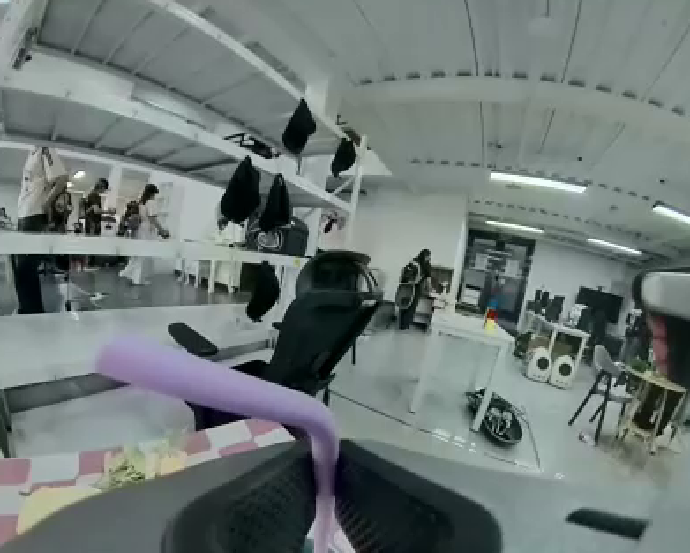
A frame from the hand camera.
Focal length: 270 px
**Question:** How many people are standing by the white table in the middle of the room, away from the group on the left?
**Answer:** There is one person standing there.

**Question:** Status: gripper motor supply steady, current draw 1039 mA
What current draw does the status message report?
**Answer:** 1039 mA

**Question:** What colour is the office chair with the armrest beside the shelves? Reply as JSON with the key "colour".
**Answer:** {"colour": "black"}

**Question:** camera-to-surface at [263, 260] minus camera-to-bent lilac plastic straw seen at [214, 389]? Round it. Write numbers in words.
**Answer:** One hundred fifteen centimetres

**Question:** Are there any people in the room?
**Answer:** Yes, several people.

